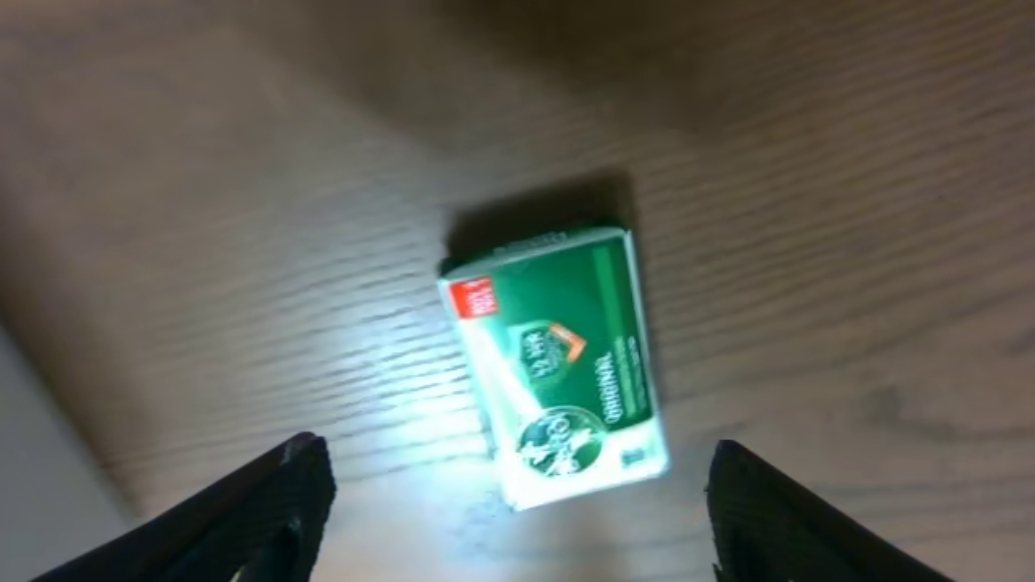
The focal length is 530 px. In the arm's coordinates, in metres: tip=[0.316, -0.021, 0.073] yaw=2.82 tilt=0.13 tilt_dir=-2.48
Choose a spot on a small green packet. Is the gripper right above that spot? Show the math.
Small green packet: pixel (557, 372)
Going straight down, the gripper lands at: (499, 342)
Error right in the image ≈ 0.017 m
Error up in the image ≈ -0.010 m
Image right, in the arm's axes = (cos(yaw), sin(yaw)) = (cos(2.82), sin(2.82)) = (-0.949, 0.316)
Image up, in the arm's axes = (-sin(yaw), cos(yaw)) = (-0.316, -0.949)
Move = error right × image right + error up × image up = 0.017 × (-0.949, 0.316) + (-0.010) × (-0.316, -0.949) = (-0.013, 0.015) m
Target = tip + move = (0.316, -0.021) + (-0.013, 0.015) = (0.303, -0.006) m
Length of the move = √((-0.013)² + 0.015²) = 0.01985 m
Lined up (within 0.02 m)? 0.01985 < 0.02, so yes
